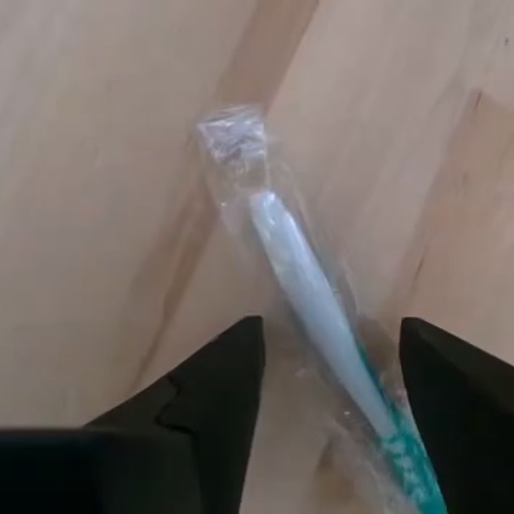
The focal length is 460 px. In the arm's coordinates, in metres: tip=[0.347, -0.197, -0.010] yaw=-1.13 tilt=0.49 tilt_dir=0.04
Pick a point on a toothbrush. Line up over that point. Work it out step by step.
Toothbrush: at (299, 280)
Spot straight below the gripper: (333, 341)
Offset right in the picture ≈ -0.010 m
Offset up in the picture ≈ 0.014 m
Picture right, in the arm's axes = (cos(yaw), sin(yaw)) = (cos(-1.13), sin(-1.13)) = (0.427, -0.904)
Picture up, in the arm's axes = (-sin(yaw), cos(yaw)) = (0.904, 0.427)
Move = offset right * picture right + offset up * picture up = -0.010 * (0.427, -0.904) + 0.014 * (0.904, 0.427) = (0.008, 0.015) m
Target = tip + move = (0.347, -0.197) + (0.008, 0.015) = (0.355, -0.182) m
Distance to move = sqrt(0.008^2 + 0.015^2) = 0.017 m
Lined up to begin with (within 0.02 m)? 0.017 < 0.02, so yes
